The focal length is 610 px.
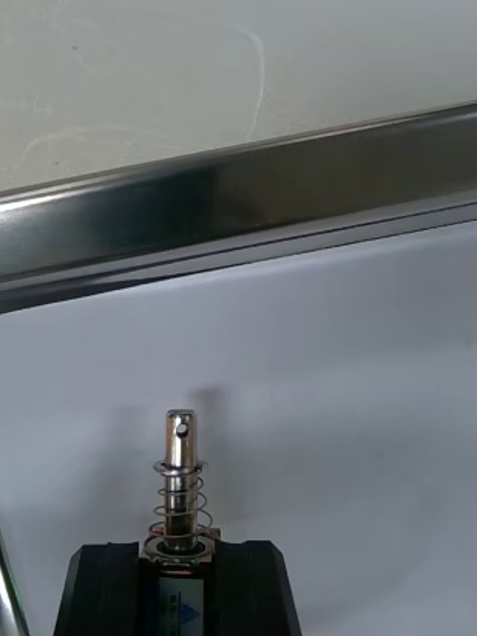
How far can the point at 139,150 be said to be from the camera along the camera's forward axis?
0.365 feet

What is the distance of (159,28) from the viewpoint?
106mm

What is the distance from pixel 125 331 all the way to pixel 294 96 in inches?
2.16

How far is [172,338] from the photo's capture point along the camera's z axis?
4.66 inches

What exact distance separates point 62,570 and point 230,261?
7.4cm

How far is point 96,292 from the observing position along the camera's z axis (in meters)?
0.11

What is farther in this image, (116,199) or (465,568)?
(465,568)

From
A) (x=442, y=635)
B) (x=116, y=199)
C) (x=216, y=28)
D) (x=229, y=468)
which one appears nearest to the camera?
(x=116, y=199)

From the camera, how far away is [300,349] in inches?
4.86

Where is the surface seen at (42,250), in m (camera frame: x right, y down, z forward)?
(-0.027, -0.009, 0.081)

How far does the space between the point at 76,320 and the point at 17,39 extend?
5.3 cm

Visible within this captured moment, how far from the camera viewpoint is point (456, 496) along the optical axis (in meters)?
0.14

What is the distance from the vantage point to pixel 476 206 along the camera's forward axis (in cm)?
12.2

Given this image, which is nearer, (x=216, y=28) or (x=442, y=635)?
(x=216, y=28)

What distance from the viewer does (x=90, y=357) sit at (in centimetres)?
11.6

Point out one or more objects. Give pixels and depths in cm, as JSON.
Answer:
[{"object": "metal tray", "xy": [209, 190], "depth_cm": 8.3}]

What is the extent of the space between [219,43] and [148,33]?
13 millimetres

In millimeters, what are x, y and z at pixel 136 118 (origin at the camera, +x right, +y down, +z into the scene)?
(-19, -37, 109)
